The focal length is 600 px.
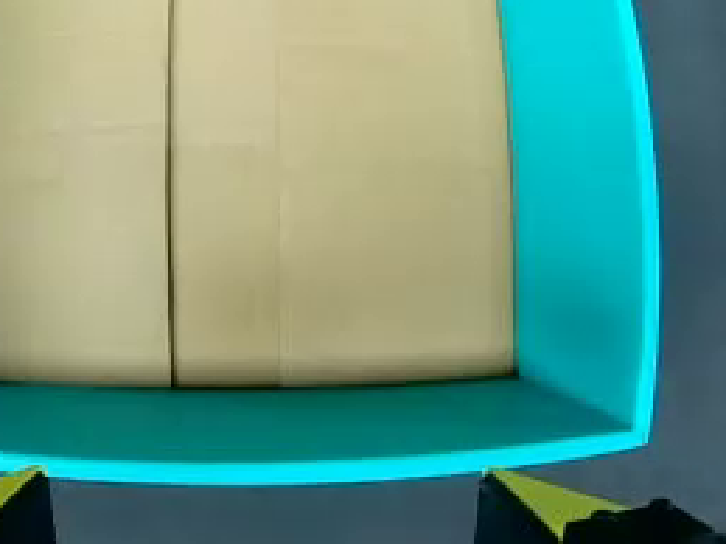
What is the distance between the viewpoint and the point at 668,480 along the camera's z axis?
395mm

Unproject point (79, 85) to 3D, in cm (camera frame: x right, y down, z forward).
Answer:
(-16.8, -11.3, 31.5)

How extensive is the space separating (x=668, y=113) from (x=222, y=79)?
316mm

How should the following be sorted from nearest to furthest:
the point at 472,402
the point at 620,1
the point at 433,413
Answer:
the point at 620,1
the point at 433,413
the point at 472,402

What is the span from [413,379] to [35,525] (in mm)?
281

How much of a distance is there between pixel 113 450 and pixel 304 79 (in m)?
0.234

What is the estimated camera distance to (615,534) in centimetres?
7.5

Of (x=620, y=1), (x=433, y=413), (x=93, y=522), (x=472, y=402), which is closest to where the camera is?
(x=620, y=1)

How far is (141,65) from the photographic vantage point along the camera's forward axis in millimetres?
321

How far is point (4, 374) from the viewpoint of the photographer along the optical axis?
0.310 m

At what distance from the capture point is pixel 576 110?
0.281m

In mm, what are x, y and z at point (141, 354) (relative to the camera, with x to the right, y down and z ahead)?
(-127, 49, 324)

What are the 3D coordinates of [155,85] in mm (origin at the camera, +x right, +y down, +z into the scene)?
(-120, -111, 322)

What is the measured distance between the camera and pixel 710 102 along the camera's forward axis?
39.5 centimetres

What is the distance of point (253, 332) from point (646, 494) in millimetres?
317

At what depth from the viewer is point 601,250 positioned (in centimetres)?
26.7

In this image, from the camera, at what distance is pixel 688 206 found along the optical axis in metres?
0.391

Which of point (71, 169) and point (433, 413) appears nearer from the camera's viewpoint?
point (433, 413)

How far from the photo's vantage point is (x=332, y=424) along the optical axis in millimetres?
264

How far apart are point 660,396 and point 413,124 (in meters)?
0.263

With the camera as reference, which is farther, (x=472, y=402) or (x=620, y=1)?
(x=472, y=402)

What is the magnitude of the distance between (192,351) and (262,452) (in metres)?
0.127

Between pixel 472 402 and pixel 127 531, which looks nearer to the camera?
pixel 472 402
